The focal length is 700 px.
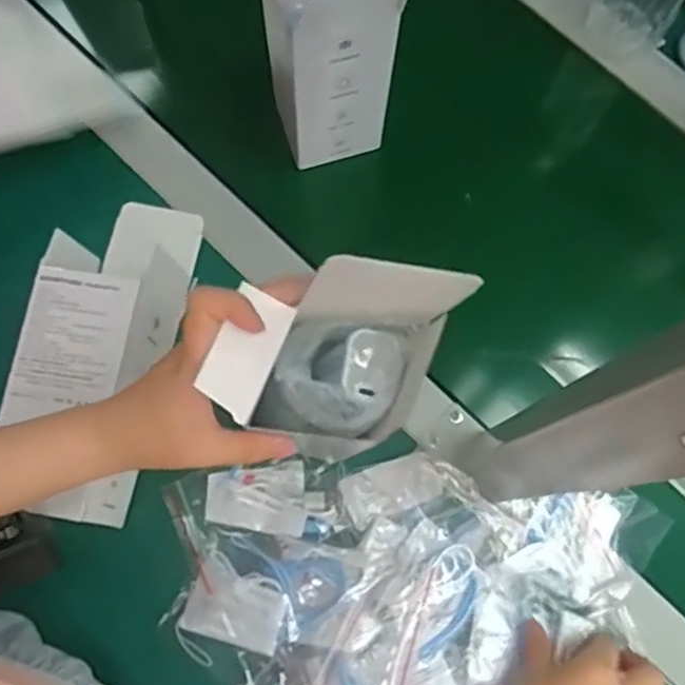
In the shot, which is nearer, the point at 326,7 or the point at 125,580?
the point at 326,7

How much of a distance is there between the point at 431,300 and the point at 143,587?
302 millimetres

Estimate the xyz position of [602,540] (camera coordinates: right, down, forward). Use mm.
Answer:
(182, 139, 494)

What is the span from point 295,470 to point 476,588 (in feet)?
0.488

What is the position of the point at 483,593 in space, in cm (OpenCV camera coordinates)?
(9.5, 17.0, 47.4)

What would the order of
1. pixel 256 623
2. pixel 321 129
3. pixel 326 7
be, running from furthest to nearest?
1. pixel 321 129
2. pixel 256 623
3. pixel 326 7

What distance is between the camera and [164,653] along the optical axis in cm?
47.5

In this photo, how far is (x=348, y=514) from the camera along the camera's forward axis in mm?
495

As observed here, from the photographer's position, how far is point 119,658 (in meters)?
0.469

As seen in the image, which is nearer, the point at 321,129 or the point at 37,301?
the point at 37,301

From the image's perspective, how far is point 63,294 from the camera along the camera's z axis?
0.471 metres

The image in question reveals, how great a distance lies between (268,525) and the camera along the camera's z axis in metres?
0.493

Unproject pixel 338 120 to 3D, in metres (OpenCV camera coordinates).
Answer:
(-0.003, -0.167, 0.529)

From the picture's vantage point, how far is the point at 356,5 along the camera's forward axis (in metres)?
0.410

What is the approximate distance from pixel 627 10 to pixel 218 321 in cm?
47.6

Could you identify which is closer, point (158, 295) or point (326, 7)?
point (326, 7)

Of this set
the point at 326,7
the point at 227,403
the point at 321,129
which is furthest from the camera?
the point at 321,129

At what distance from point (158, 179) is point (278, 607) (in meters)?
0.348

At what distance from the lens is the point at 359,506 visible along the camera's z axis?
496 millimetres

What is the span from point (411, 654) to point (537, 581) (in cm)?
10.7

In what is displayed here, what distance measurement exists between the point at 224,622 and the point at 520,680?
19.4 cm

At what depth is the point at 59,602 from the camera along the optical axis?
1.545 feet

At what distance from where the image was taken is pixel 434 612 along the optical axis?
1.519ft
